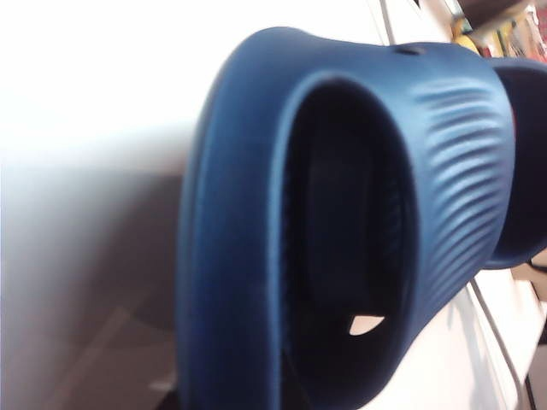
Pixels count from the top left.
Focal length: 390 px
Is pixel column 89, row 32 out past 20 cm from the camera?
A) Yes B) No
B)

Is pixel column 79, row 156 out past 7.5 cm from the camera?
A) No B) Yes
B)

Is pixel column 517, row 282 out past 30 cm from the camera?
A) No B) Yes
B)

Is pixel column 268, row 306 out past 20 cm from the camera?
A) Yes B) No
B)

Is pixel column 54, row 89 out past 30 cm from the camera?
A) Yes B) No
B)

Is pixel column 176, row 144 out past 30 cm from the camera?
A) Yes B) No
B)

